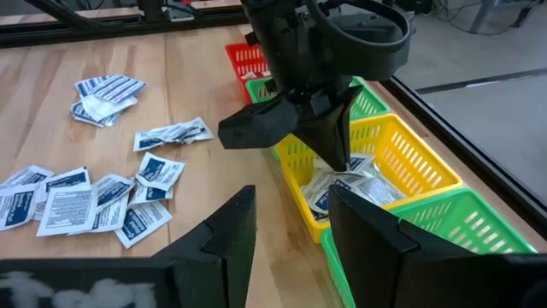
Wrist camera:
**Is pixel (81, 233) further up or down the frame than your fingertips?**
Down.

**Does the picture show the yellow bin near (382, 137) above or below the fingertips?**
Above.

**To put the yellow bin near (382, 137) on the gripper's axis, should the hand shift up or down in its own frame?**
Down.

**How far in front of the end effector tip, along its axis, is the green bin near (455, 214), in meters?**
0.129 m.

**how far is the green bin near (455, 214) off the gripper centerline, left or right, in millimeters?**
Right 163 mm.

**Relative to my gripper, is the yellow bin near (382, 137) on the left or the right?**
Right.

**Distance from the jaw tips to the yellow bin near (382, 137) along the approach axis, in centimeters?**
22.8 cm.

